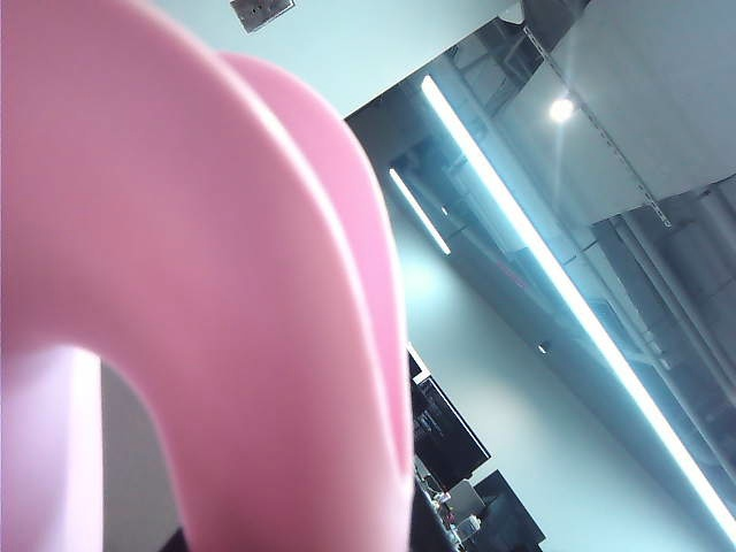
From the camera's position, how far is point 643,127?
2655mm

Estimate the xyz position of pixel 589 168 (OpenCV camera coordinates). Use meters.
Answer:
(1.312, -0.647, 3.209)

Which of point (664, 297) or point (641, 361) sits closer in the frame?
point (664, 297)

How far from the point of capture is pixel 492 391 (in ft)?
15.942

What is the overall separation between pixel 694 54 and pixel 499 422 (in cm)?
331.5

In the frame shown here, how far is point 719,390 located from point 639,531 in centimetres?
127.9

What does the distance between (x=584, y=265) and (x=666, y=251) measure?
0.533 metres

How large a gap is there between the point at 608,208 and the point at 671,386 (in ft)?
5.006

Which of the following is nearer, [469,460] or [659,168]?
[659,168]

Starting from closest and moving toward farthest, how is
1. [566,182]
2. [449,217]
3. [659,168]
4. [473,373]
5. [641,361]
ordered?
1. [659,168]
2. [566,182]
3. [641,361]
4. [473,373]
5. [449,217]

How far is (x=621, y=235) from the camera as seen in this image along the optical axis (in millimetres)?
3527

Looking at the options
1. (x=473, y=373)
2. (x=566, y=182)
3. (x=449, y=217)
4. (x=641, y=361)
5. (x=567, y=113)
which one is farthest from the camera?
(x=449, y=217)

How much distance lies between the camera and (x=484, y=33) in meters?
3.545

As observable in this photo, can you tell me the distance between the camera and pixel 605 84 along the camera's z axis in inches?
106.97

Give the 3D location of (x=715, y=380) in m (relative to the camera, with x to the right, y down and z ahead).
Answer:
(2.384, 0.739, 3.667)

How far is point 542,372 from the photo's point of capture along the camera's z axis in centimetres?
503.2

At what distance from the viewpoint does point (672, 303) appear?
138.29 inches

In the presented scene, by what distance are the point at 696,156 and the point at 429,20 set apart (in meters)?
1.408

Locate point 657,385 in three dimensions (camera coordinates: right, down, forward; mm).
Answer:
(2114, 834, 3933)

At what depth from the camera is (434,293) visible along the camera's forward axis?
18.366 feet

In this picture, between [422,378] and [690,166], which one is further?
[422,378]

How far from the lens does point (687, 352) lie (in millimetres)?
3811

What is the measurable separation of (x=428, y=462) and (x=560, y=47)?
2.944 metres
